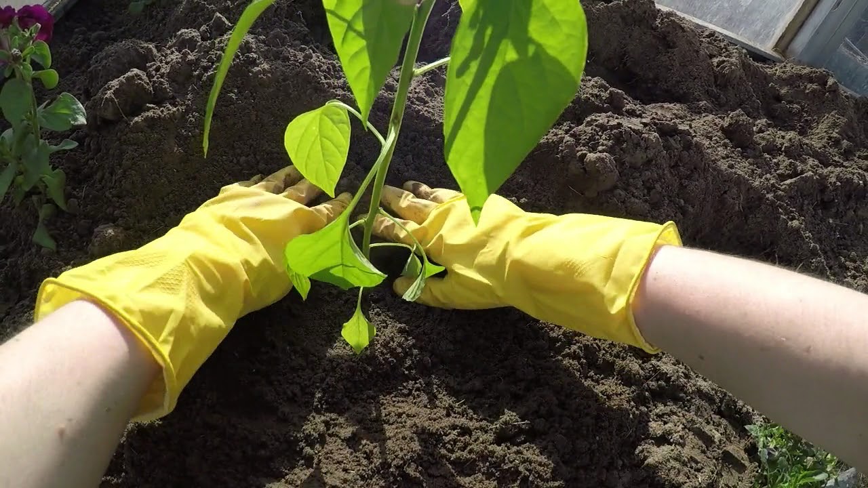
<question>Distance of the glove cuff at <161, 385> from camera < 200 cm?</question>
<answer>yes</answer>
